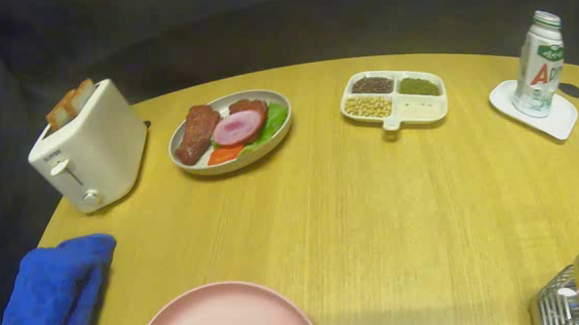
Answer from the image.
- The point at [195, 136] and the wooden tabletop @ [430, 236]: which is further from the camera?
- the point at [195, 136]
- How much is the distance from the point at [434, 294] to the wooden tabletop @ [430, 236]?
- ~0.076 m
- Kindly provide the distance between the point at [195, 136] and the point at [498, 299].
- ~0.504 m
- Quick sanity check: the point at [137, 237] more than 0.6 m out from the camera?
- no
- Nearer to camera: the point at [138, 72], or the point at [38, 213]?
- the point at [38, 213]
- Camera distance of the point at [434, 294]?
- ~0.271 m
